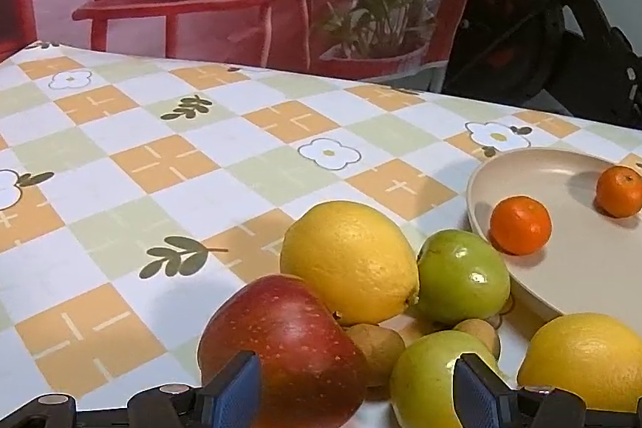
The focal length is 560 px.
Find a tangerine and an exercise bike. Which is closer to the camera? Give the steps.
Tangerine: pixel (519, 225), depth: about 31.2 cm
Exercise bike: pixel (515, 49), depth: about 135.4 cm
Compare the depths: 31.2 < 135.4
Answer: tangerine
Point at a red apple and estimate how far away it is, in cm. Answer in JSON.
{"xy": [314, 372], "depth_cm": 18.2}
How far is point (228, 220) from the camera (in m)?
0.31
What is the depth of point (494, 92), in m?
1.45
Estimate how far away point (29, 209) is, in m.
0.29
